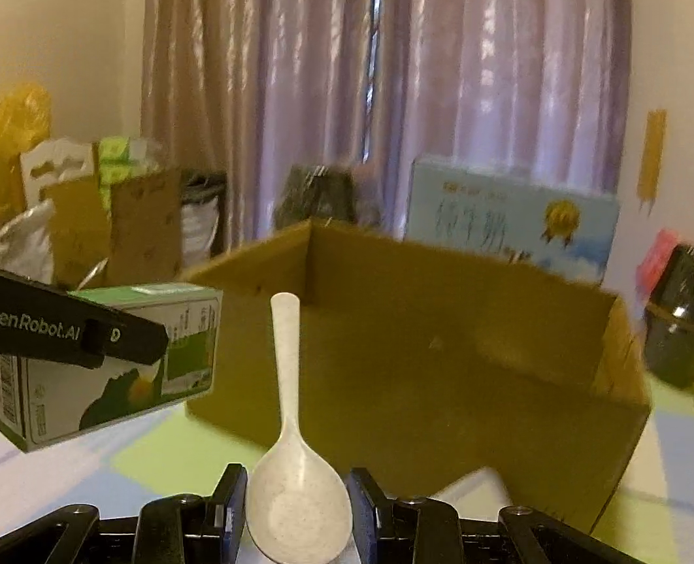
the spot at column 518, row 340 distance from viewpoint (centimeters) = 47
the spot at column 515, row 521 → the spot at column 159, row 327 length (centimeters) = 15
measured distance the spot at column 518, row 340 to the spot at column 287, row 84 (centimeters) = 146
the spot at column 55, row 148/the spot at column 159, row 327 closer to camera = spot at column 159, row 327
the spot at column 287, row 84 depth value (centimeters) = 165
